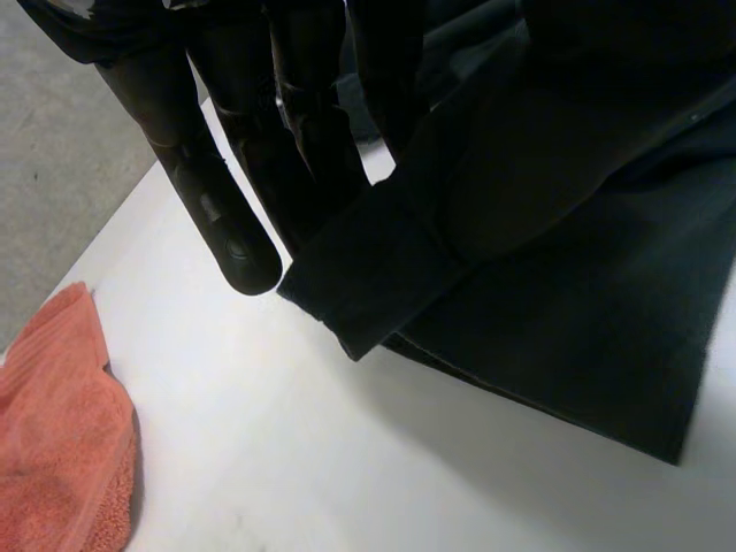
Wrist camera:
Operator: depth from camera for the spot at pixel 121,415
Robot: 314 mm
Operator: What's the depth to the spot at pixel 350,468?
Robot: 197 mm
Operator: Measured from the camera, is the spot at pixel 91,431 farther than the spot at pixel 389,452? True or false?
Robot: True
Operator: If you measured straight from the spot at pixel 350,468 to the spot at pixel 121,415 with a ruler, what would you get?
Robot: 203 mm
